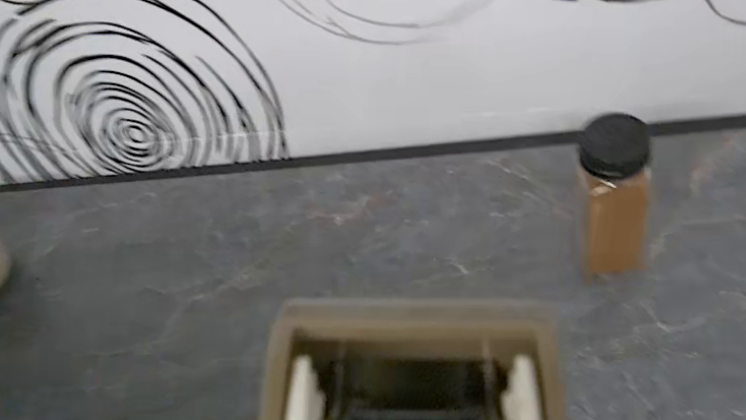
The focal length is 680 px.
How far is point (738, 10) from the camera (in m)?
0.505
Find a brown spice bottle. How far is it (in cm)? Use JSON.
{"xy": [615, 140], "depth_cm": 41.0}
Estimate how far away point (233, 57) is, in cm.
58.2
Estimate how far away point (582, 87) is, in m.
0.564
